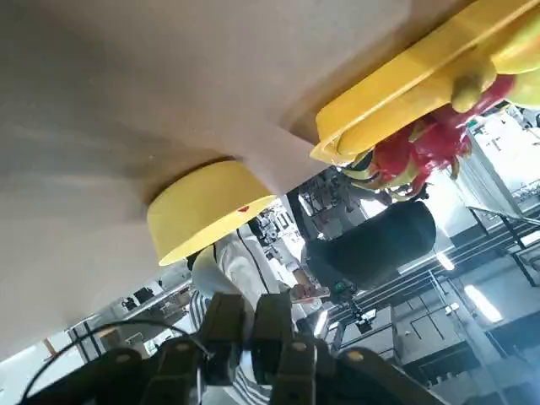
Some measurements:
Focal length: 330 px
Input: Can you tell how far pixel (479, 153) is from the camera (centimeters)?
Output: about 540.2 centimeters
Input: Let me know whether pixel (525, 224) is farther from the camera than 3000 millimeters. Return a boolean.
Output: true
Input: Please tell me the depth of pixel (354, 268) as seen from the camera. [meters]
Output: about 1.162 meters
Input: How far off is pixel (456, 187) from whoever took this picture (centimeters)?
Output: about 598.4 centimeters
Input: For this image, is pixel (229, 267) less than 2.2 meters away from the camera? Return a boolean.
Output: true
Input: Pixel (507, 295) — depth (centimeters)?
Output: about 523.1 centimeters
